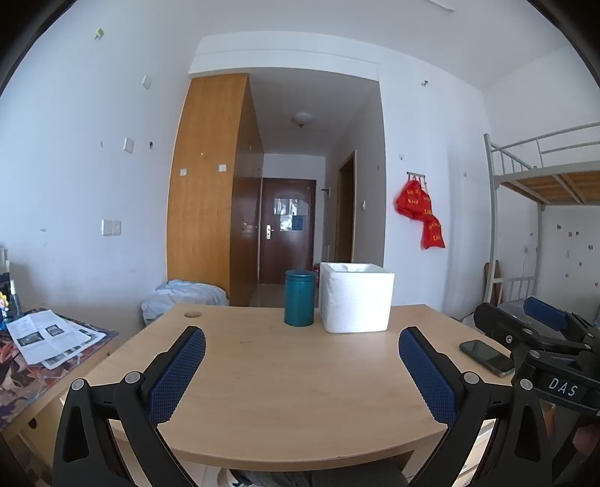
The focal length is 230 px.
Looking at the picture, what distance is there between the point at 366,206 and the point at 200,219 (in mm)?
1572

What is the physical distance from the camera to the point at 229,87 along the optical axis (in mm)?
1620

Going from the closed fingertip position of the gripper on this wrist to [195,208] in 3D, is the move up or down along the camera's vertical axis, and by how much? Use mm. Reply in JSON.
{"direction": "up", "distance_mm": 467}

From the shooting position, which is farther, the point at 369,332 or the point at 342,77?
the point at 342,77

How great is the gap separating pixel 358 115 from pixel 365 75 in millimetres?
697

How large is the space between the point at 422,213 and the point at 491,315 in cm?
186.3

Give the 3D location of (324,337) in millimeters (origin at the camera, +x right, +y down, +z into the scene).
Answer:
(56, 190, 547)

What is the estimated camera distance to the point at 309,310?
61.9 centimetres

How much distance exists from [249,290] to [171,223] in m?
1.611

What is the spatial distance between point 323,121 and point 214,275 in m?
2.413

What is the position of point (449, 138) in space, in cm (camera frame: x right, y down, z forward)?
(150.2, -124.5, 176.0)

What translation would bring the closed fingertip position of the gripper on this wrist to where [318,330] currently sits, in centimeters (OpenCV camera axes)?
(4.3, 14.9, 46.0)

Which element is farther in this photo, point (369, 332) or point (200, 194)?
point (200, 194)

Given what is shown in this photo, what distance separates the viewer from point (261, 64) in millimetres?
1530

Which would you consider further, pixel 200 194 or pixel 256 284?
pixel 256 284

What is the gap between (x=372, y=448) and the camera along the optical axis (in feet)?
0.658

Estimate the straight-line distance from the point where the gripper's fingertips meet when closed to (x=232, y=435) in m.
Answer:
0.223

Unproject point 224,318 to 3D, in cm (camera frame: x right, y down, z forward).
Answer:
(-22.9, 17.0, 63.8)

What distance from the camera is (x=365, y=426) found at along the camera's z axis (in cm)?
24.4

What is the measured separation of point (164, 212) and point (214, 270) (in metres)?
0.665

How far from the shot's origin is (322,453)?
0.653 ft

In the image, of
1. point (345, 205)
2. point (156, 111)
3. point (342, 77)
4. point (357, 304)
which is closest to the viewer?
point (357, 304)

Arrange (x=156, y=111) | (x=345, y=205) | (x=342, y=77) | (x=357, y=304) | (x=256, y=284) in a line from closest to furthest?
(x=357, y=304), (x=156, y=111), (x=342, y=77), (x=345, y=205), (x=256, y=284)

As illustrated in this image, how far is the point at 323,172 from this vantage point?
4.277 metres

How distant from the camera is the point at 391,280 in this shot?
0.560 metres

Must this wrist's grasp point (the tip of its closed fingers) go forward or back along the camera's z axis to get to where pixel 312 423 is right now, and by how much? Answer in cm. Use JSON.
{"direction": "forward", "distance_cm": 12.6}

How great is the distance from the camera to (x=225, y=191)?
175.0 centimetres
